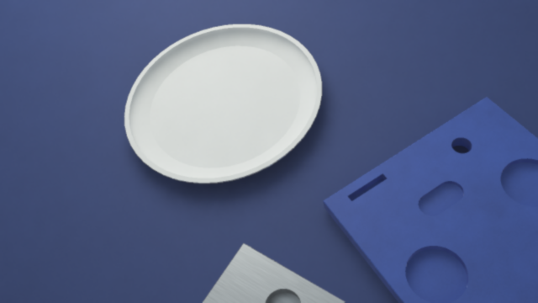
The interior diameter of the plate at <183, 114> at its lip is 17.6 cm.
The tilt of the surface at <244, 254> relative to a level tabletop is 0°.
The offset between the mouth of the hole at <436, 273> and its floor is 0.6 cm.
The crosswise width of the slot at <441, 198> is 1.8 cm.
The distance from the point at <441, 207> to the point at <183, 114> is 24.2 cm.
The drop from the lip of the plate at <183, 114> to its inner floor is 1.0 cm.
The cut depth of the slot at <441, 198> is 0.4 cm.
